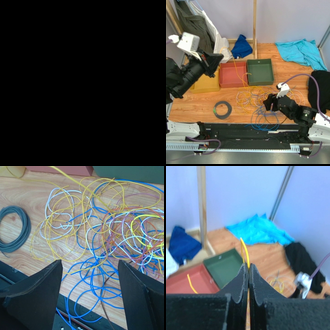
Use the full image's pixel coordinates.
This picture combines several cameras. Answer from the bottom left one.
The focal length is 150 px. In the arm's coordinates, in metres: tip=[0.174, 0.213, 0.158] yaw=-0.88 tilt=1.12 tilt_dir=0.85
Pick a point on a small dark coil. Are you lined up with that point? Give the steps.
Small dark coil: at (11, 229)
Where the gripper would land if lowered straight down: (113, 271)
Gap right in the picture ~ -0.264 m
Gap up in the picture ~ 0.116 m
Picture right, in the arm's axes = (cos(yaw), sin(yaw)) = (cos(-0.88), sin(-0.88)) = (0.637, -0.771)
Picture up, in the arm's axes = (-sin(yaw), cos(yaw)) = (0.771, 0.637)
Move = gap right * picture right + gap up * picture up = -0.264 * (0.637, -0.771) + 0.116 * (0.771, 0.637) = (-0.079, 0.277) m
Target = tip + move = (0.174, 0.213) + (-0.079, 0.277) = (0.095, 0.490) m
Length of the move = sqrt((-0.079)**2 + 0.277**2) = 0.288 m
Lined up (within 0.02 m)? 0.288 >= 0.02, so no
